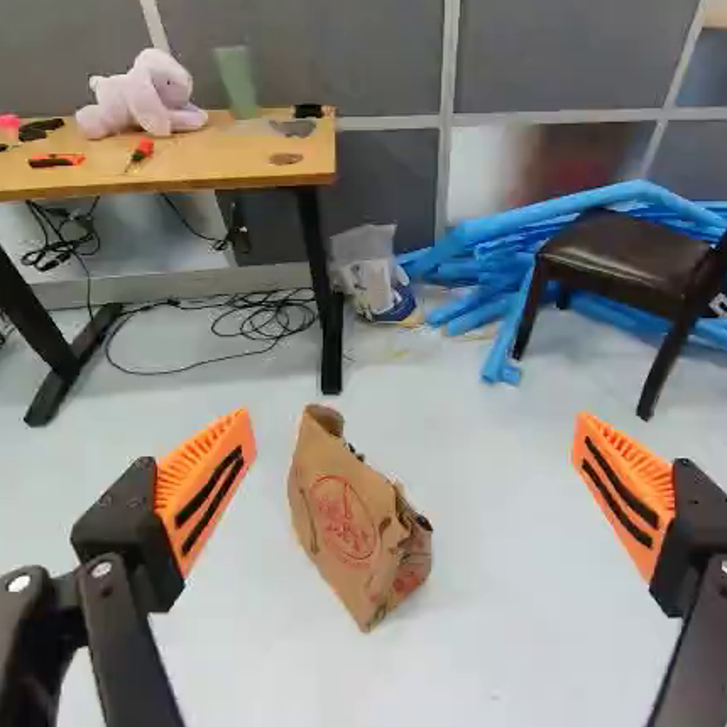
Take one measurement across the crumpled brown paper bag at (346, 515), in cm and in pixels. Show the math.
Real size ≈ 38.5 cm
Endpoints: (294, 450), (410, 594)
Apparent size = √((410 − 294)² + (594 − 450)²) = 185 px
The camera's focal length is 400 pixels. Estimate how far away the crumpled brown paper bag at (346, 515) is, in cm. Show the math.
Depth = focal length × real size ÷ apparent size = 400 × 38.5 ÷ 185 = 83.2 cm
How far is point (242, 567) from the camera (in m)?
0.922
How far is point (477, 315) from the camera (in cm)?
153.8
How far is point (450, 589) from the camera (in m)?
0.894
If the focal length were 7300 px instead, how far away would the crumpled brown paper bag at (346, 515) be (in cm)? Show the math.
Depth = focal length × real size ÷ apparent size = 7300 × 38.5 ÷ 185 = 1519.2 cm
